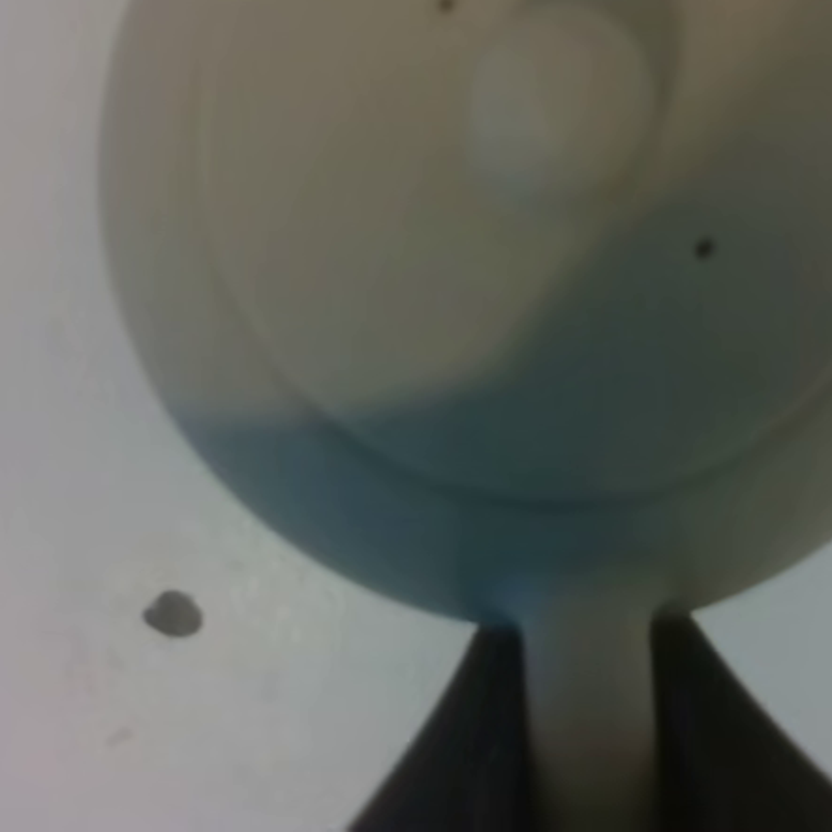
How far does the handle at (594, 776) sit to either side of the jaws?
Right by 0.002 m
